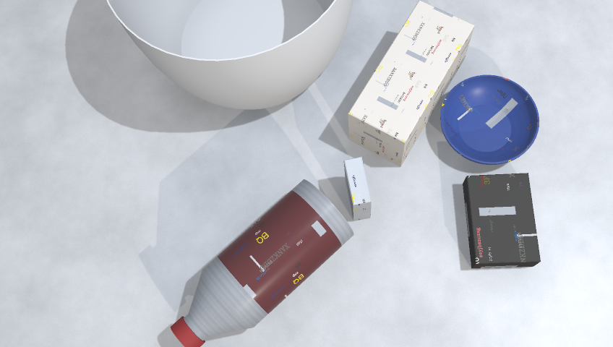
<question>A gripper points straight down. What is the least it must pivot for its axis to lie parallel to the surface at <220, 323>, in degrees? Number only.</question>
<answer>38</answer>
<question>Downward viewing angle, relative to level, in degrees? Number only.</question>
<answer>71</answer>
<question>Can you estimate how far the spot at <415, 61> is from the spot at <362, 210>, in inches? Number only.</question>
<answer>6</answer>
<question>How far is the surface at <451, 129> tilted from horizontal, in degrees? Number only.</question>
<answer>39</answer>
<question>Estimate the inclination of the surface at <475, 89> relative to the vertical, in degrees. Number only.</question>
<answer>42</answer>
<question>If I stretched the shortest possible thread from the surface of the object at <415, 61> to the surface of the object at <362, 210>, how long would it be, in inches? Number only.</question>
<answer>1</answer>
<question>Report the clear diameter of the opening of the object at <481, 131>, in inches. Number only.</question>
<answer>3</answer>
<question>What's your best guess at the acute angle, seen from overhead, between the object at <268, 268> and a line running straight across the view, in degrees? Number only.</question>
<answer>42</answer>
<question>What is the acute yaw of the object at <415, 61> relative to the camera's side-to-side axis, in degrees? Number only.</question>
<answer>59</answer>
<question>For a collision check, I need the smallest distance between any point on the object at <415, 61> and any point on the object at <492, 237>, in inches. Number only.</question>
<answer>2</answer>
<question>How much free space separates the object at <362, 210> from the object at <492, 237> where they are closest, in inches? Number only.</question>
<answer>3</answer>
